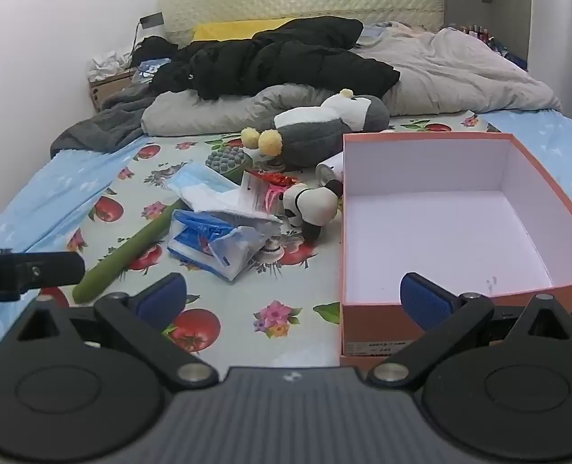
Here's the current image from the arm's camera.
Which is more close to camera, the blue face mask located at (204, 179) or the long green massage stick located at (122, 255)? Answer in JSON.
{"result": "long green massage stick"}
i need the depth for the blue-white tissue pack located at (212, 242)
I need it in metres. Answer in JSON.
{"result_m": 0.461}
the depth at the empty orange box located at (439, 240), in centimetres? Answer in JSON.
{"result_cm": 46.1}
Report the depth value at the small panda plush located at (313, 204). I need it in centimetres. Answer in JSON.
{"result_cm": 47.7}
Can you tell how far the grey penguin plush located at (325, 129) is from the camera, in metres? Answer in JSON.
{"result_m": 0.610}
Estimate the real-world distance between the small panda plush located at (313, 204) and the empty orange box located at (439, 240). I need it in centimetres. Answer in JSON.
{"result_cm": 19.6}
